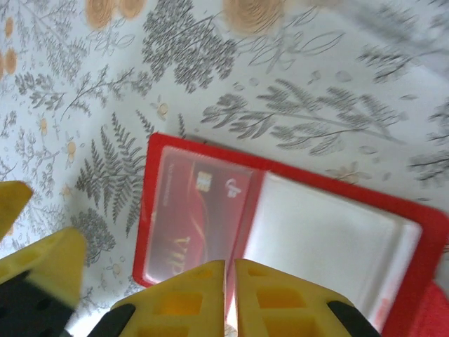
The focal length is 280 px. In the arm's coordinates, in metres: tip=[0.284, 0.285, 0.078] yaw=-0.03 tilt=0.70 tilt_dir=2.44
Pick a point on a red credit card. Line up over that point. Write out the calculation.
Red credit card: pixel (201, 189)
Spot straight below the gripper: (293, 231)
Gap right in the image ≈ -0.051 m
Gap up in the image ≈ 0.022 m
Image right, in the arm's axes = (cos(yaw), sin(yaw)) = (cos(-0.03), sin(-0.03)) = (1.000, -0.030)
Image up, in the arm's axes = (-sin(yaw), cos(yaw)) = (0.030, 1.000)
Move = gap right × image right + gap up × image up = -0.051 × (1.000, -0.030) + 0.022 × (0.030, 1.000) = (-0.050, 0.024) m
Goal = tip + move = (0.284, 0.285) + (-0.050, 0.024) = (0.234, 0.309) m
Length of the move = √((-0.050)² + 0.024²) = 0.055 m
Lined up before the move (within 0.02 m)? 0.055 ≥ 0.02, so no
